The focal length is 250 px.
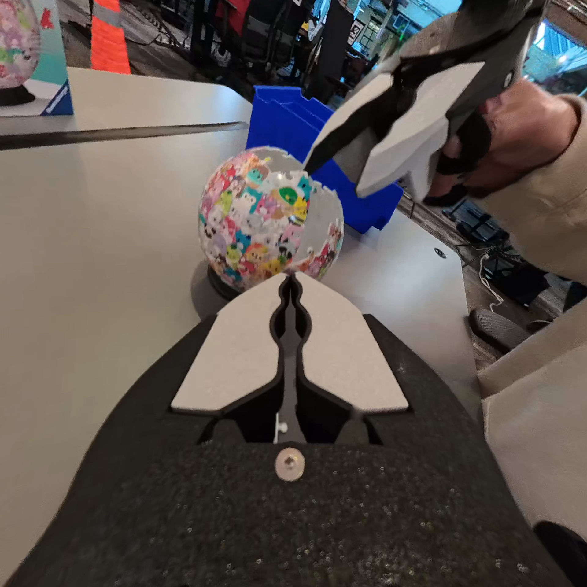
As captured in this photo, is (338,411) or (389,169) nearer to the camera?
(338,411)

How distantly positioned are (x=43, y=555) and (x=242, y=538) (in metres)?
0.034

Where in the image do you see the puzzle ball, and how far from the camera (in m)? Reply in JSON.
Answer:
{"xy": [254, 219], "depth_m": 0.165}

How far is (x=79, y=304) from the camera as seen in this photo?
18.4 centimetres

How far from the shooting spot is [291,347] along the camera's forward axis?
9.54 inches

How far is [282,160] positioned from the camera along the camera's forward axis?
0.179 meters

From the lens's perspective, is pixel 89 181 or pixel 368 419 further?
pixel 89 181

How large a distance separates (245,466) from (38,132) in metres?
0.406

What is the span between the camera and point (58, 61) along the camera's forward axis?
270mm

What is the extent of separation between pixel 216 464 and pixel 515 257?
3.690 metres

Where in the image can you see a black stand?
[222, 286]

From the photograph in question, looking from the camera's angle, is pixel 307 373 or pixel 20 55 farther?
pixel 20 55

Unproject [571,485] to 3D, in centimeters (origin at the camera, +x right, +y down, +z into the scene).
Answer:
(19.1, 13.2, 16.9)

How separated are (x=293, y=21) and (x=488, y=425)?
12.311 feet

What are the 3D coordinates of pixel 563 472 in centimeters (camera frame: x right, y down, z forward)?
(19.4, 12.8, 17.7)

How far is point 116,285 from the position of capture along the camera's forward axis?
0.670ft

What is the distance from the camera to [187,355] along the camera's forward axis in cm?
7.8

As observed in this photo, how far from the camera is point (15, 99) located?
10.24 inches

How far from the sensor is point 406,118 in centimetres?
14.0

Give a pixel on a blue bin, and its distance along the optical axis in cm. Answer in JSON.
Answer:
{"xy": [286, 127], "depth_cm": 38.9}
